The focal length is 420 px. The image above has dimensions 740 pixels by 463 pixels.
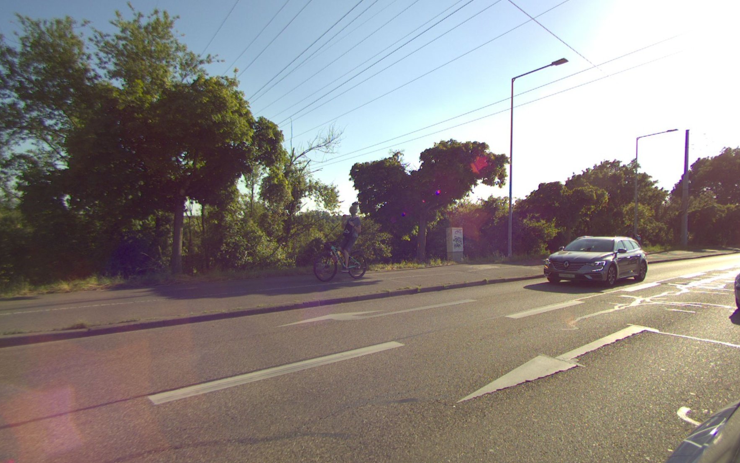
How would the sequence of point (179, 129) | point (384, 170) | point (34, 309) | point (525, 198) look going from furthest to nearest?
point (525, 198) > point (384, 170) > point (179, 129) > point (34, 309)

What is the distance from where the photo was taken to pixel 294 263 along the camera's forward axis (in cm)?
1445

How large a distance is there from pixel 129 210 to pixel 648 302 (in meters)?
12.4

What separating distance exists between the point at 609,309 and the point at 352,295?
16.8 ft

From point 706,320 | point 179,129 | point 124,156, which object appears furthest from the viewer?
point 124,156

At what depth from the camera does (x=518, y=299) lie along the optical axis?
9.41 metres

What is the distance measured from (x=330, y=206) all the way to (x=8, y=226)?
1133 centimetres

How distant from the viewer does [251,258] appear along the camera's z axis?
14.0m

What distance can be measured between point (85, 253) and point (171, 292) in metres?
6.06

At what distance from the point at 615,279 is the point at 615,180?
30.1 metres

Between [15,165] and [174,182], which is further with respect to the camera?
[15,165]

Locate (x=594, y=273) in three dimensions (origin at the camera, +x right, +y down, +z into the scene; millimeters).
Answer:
(6473, 1172, 12069)

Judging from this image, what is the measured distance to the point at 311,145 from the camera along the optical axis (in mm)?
15776

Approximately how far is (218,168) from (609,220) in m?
36.2

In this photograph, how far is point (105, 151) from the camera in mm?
8696

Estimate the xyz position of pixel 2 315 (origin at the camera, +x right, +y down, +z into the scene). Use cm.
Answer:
(-568, 125, 631)

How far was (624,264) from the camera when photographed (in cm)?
1264

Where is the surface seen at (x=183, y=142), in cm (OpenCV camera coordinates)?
(-442, -202, 976)

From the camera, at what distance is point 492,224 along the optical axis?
23.3m

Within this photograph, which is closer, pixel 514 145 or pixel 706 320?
pixel 706 320

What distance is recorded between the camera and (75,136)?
8075mm

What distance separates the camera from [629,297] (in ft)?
32.3

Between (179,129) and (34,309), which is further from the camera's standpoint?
(179,129)
